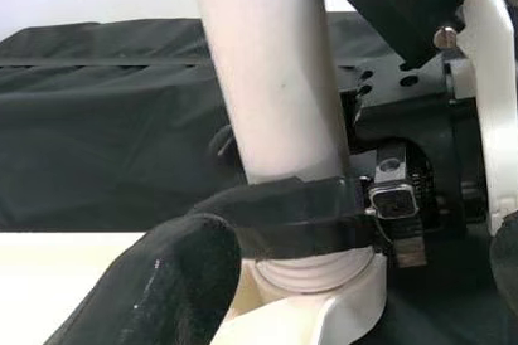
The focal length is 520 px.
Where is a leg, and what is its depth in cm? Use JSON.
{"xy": [266, 44], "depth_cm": 15.1}
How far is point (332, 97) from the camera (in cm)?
16.7
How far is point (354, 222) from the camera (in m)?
0.159
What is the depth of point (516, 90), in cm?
14.2
